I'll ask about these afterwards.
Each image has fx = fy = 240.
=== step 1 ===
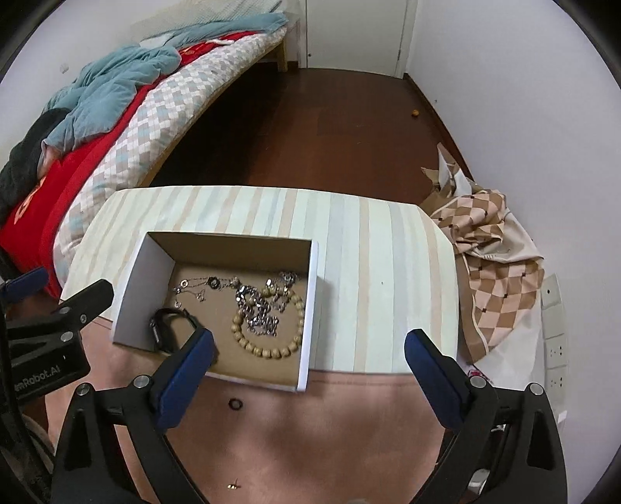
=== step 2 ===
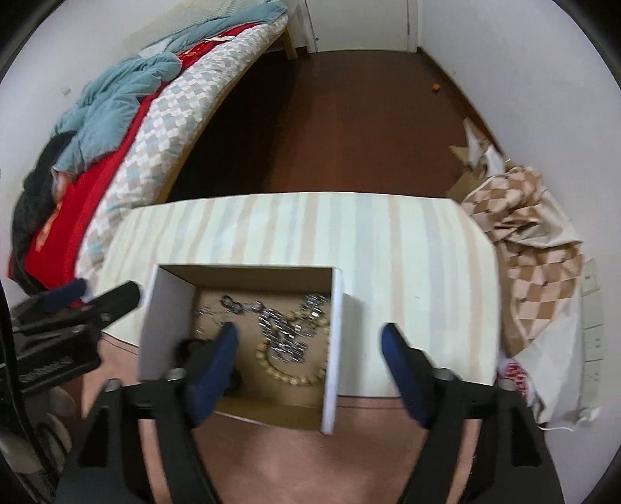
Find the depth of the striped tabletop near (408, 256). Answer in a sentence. I'd estimate 23.0 cm.
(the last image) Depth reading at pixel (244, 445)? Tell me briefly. 18.7 cm.
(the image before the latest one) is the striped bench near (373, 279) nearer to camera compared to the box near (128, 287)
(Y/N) N
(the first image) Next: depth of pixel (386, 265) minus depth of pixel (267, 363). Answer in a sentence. It's 4.5 cm deeper.
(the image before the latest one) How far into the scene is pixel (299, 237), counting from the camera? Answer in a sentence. The camera is 27.8 cm from pixel (299, 237).
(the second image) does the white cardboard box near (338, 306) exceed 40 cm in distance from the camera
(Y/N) N
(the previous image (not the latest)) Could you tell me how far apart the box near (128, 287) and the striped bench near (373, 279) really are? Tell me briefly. Looks like 25.2 cm.
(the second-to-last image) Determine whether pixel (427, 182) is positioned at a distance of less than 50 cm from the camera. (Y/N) N
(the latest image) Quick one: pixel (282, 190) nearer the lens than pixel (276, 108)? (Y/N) Y
